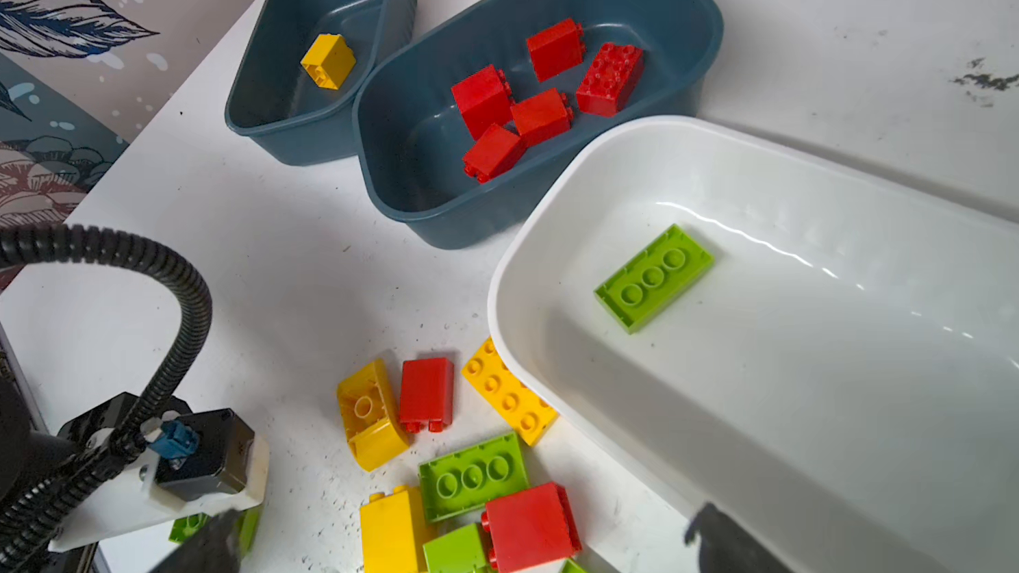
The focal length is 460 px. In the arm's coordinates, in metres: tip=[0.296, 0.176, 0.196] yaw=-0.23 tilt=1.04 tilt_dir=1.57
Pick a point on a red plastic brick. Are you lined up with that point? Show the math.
Red plastic brick: pixel (529, 523)
Spot straight below the gripper: (584, 548)
Offset right in the image ~ -0.023 m
Offset up in the image ~ 0.010 m
Image right, in the arm's axes = (cos(yaw), sin(yaw)) = (cos(-0.23), sin(-0.23)) = (0.974, -0.228)
Image up, in the arm's axes = (-sin(yaw), cos(yaw)) = (0.228, 0.974)
Move = offset right * image right + offset up * image up = -0.023 * (0.974, -0.228) + 0.010 * (0.228, 0.974) = (-0.020, 0.015) m
Goal = tip + move = (0.296, 0.176) + (-0.020, 0.015) = (0.276, 0.191) m
Length of the move = sqrt((-0.020)**2 + 0.015**2) = 0.025 m
Lined up (within 0.02 m)? 0.025 >= 0.02, so no
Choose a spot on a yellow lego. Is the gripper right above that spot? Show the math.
Yellow lego: pixel (520, 406)
Spot straight below the gripper: (584, 548)
Offset right in the image ~ -0.029 m
Offset up in the image ~ 0.070 m
Image right, in the arm's axes = (cos(yaw), sin(yaw)) = (cos(-0.23), sin(-0.23)) = (0.974, -0.228)
Image up, in the arm's axes = (-sin(yaw), cos(yaw)) = (0.228, 0.974)
Move = offset right * image right + offset up * image up = -0.029 * (0.974, -0.228) + 0.070 * (0.228, 0.974) = (-0.012, 0.075) m
Goal = tip + move = (0.296, 0.176) + (-0.012, 0.075) = (0.284, 0.251) m
Length of the move = sqrt((-0.012)**2 + 0.075**2) = 0.076 m
Lined up (within 0.02 m)? 0.076 >= 0.02, so no
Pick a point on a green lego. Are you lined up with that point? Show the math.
Green lego: pixel (661, 272)
Spot straight below the gripper: (584, 548)
Offset right in the image ~ 0.063 m
Offset up in the image ~ 0.133 m
Image right, in the arm's axes = (cos(yaw), sin(yaw)) = (cos(-0.23), sin(-0.23)) = (0.974, -0.228)
Image up, in the arm's axes = (-sin(yaw), cos(yaw)) = (0.228, 0.974)
Move = offset right * image right + offset up * image up = 0.063 * (0.974, -0.228) + 0.133 * (0.228, 0.974) = (0.092, 0.115) m
Goal = tip + move = (0.296, 0.176) + (0.092, 0.115) = (0.388, 0.291) m
Length of the move = sqrt(0.092**2 + 0.115**2) = 0.147 m
Lined up (within 0.02 m)? 0.147 >= 0.02, so no
